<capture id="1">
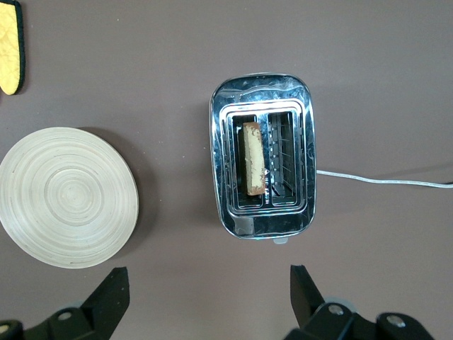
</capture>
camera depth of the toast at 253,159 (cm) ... 37
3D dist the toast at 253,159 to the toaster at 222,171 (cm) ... 6
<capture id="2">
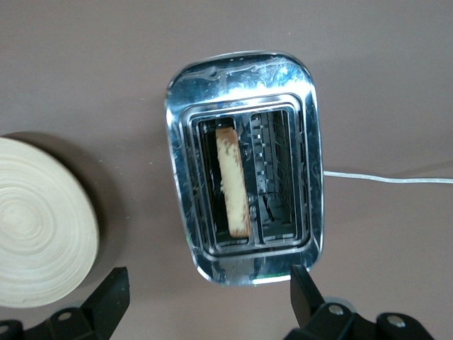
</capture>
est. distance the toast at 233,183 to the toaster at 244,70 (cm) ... 11
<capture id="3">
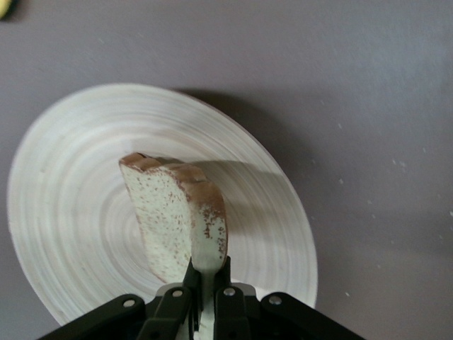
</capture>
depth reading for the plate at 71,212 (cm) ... 28
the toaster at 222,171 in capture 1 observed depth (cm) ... 41
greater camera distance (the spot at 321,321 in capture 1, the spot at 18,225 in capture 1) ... spot at 18,225 in capture 1
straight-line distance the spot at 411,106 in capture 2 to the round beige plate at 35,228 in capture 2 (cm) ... 66
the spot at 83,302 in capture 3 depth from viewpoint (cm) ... 30
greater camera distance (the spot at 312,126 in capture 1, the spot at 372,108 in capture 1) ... spot at 372,108 in capture 1
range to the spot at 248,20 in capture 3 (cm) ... 21
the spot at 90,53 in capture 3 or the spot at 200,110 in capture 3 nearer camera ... spot at 200,110 in capture 3
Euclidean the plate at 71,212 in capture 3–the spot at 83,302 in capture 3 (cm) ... 11
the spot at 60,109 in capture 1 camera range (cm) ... 58
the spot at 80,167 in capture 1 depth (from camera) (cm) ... 58
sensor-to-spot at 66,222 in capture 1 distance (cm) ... 60
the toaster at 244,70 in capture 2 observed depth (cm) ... 25
